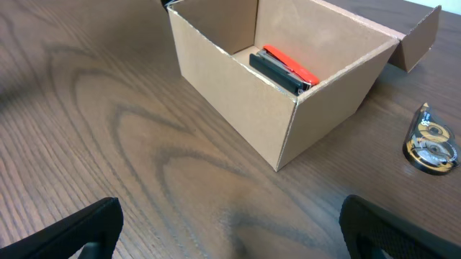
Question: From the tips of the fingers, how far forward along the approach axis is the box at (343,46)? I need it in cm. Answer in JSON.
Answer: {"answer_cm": 19.5}

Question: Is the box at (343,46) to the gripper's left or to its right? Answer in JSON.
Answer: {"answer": "right"}

